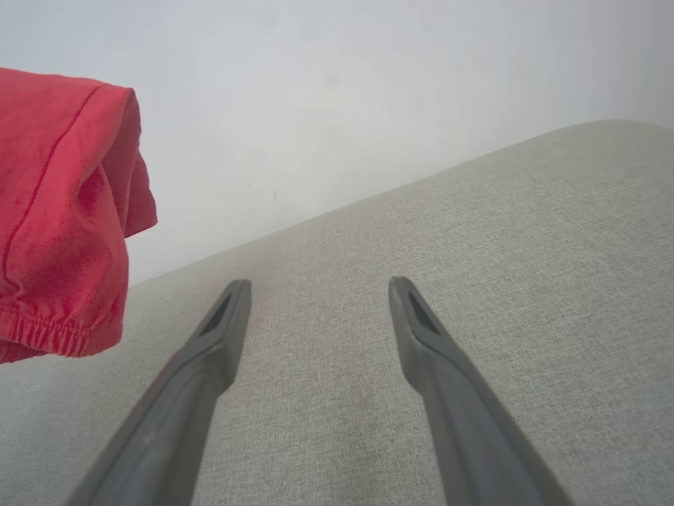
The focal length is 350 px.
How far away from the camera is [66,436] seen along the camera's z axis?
0.864 ft

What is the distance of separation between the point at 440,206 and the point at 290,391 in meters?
0.238

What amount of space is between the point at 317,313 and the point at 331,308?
12 mm

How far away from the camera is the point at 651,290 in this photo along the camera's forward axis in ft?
0.650

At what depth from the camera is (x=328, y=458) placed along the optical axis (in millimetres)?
182

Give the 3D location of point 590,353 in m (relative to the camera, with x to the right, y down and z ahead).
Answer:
(0.136, 0.054, 0.180)

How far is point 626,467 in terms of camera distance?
0.137m

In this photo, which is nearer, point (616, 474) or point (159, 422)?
point (159, 422)

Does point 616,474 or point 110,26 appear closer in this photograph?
point 616,474

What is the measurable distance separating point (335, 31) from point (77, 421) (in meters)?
0.564

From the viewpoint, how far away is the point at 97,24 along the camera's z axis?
1.624 feet

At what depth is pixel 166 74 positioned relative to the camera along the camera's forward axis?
0.531 meters

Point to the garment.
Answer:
(16, 204)

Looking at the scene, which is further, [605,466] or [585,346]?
[585,346]

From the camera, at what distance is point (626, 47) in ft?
1.730

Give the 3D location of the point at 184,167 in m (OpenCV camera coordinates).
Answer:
(-0.262, -0.146, 0.597)

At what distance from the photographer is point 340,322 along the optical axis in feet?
0.861

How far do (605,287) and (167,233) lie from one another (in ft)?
2.172
